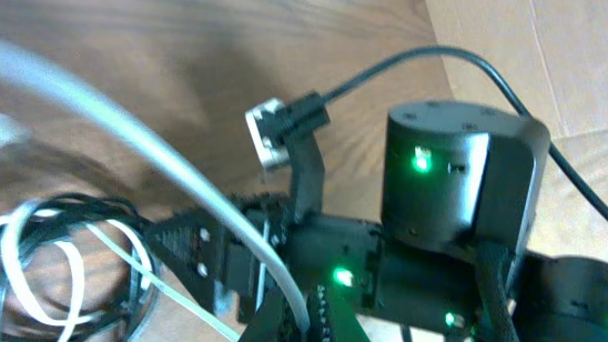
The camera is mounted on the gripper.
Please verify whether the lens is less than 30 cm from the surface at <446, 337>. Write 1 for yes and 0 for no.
1
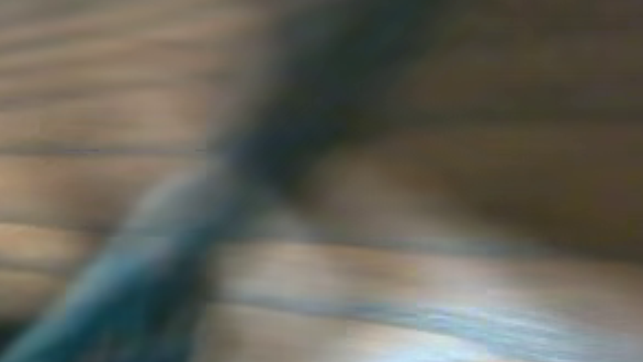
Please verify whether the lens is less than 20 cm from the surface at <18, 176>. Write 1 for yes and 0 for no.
1
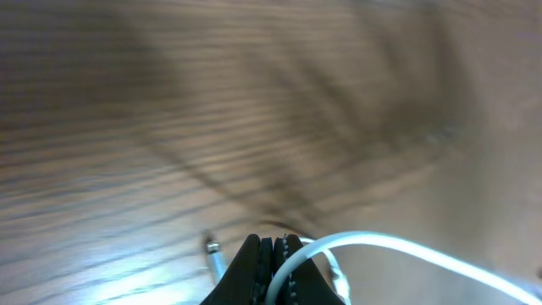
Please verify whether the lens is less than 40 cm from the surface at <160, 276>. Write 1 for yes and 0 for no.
1
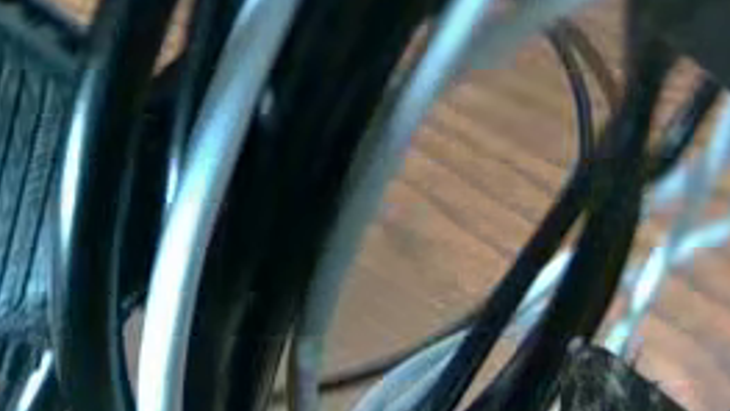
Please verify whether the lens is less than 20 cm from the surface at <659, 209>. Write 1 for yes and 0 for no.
0
